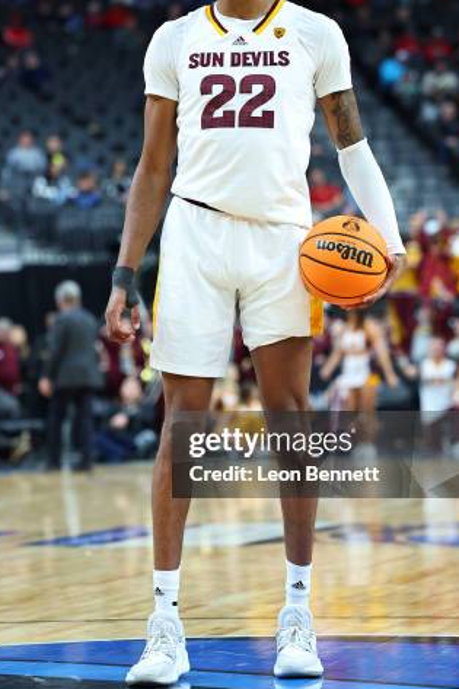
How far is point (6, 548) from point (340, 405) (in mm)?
7079

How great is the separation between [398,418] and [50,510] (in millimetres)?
6528

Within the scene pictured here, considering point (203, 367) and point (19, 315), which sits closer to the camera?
point (203, 367)

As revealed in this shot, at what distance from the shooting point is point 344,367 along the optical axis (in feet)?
48.8

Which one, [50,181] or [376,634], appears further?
[50,181]

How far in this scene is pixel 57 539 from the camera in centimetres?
858

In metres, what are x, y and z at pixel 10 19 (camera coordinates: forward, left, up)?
(23.05, 3.26, 4.84)

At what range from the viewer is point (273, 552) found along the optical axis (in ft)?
25.1

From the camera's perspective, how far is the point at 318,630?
17.0 feet

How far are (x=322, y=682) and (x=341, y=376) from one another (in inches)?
421

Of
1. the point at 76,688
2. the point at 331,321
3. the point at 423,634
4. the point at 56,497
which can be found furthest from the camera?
the point at 331,321

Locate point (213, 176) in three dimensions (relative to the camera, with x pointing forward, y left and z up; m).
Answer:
(4.47, 0.05, 0.48)

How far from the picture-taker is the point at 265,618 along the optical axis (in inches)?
213

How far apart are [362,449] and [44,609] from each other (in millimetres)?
7480

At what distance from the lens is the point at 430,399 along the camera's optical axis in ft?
48.7

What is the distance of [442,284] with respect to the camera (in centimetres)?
1580

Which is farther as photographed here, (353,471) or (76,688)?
(353,471)

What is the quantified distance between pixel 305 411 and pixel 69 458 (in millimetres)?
11994

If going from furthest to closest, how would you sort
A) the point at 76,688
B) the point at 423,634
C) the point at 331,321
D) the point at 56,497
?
the point at 331,321
the point at 56,497
the point at 423,634
the point at 76,688

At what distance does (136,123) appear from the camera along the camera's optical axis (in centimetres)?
2146

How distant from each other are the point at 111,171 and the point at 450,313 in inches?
231

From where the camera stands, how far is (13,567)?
728 centimetres

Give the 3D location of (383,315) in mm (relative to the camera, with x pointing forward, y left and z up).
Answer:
(15776, -1571, 296)
